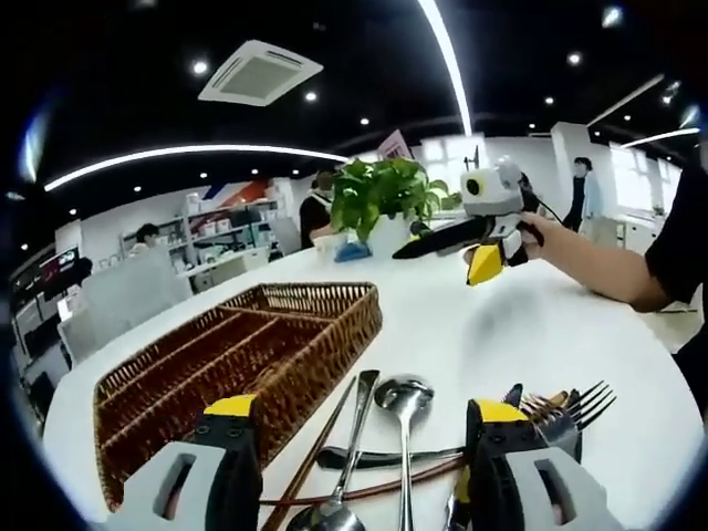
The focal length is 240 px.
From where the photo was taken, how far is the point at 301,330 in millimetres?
241

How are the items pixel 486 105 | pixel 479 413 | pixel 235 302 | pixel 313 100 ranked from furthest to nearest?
pixel 486 105 → pixel 313 100 → pixel 235 302 → pixel 479 413

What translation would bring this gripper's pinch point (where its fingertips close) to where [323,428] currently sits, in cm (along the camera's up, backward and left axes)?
(-5.5, -2.4, 2.9)

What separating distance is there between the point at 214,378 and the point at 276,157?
5.296 m

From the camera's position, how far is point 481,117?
309.4 cm

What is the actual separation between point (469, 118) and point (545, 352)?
465.4 cm

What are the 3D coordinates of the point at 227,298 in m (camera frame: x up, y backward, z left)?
(-0.032, -0.584, 0.398)

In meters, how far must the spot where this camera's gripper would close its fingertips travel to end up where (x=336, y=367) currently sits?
0.083

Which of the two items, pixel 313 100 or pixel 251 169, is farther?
pixel 251 169

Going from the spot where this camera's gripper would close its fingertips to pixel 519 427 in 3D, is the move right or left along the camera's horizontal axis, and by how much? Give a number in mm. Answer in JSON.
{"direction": "right", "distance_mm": 66}

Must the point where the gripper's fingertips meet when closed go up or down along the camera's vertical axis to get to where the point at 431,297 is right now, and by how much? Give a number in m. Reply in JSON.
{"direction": "up", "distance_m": 0.035}

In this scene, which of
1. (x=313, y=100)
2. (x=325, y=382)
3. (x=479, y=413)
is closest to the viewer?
(x=479, y=413)

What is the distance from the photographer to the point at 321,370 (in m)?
0.181

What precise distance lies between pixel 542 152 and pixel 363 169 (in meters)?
4.742

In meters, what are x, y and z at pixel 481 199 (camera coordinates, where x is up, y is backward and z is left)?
(0.108, -0.251, -0.143)

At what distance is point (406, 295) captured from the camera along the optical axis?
0.373 meters

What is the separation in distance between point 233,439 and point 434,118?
4813 mm

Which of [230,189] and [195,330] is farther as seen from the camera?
[230,189]

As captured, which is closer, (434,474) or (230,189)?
(434,474)

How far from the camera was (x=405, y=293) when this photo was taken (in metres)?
0.386

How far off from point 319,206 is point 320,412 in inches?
58.59

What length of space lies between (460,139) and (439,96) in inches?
61.77

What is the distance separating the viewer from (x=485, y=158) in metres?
3.789

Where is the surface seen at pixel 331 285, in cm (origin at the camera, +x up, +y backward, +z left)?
(0.1, -32.3, 4.9)

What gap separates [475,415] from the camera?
0.088 meters

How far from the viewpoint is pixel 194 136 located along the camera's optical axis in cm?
206.7

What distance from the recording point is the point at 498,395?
0.145 metres
